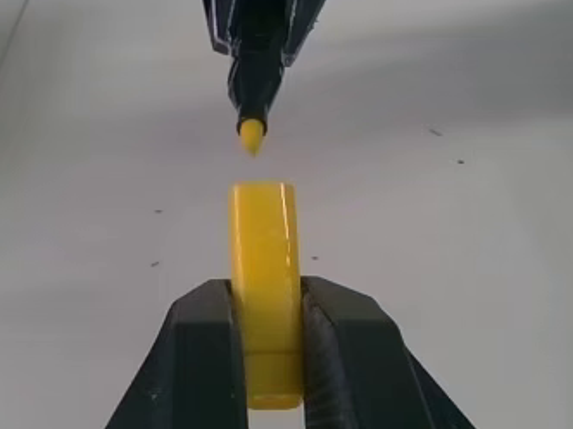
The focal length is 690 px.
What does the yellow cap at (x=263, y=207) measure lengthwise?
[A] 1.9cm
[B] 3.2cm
B
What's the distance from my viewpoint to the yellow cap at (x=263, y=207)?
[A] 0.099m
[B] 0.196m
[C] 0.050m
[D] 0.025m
A
